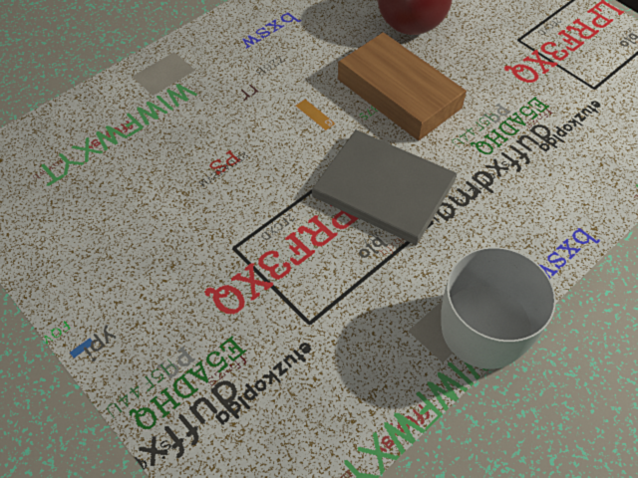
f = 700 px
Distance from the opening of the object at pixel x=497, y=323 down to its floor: 4.5 cm
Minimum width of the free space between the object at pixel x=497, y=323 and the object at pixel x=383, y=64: 13.8 cm
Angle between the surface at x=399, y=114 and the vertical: 1 deg
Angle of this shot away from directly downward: 33 deg
